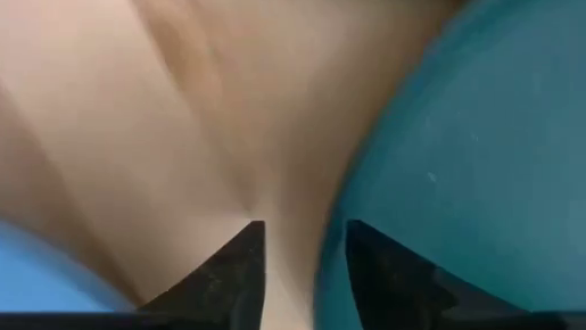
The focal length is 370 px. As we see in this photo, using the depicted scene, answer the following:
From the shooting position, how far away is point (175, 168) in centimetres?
11.0

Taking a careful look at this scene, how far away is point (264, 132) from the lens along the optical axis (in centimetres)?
11.3

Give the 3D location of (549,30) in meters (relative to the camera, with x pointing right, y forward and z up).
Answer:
(0.072, 0.108, 0.038)

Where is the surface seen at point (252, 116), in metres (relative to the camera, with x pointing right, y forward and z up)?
(-0.012, 0.111, 0.014)

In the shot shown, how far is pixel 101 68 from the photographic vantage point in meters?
0.099

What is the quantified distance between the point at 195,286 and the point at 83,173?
0.203 feet

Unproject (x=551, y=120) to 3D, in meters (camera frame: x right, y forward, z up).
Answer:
(0.080, 0.118, 0.014)

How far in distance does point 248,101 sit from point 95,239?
6.4 centimetres

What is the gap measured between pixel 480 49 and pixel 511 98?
0.063 ft

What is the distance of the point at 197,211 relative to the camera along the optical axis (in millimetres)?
116

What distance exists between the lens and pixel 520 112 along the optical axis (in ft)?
0.376

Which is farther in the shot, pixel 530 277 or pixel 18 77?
pixel 530 277

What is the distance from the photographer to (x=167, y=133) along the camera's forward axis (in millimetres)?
107

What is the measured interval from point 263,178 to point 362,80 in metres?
0.043

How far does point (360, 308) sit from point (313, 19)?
80 mm

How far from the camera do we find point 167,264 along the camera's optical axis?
0.388 ft

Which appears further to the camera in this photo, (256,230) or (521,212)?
(521,212)

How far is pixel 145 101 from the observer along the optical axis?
10.3 cm

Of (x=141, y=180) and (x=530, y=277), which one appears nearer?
(x=141, y=180)

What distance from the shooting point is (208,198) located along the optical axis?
11.5 centimetres

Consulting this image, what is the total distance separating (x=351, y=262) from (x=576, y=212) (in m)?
0.091
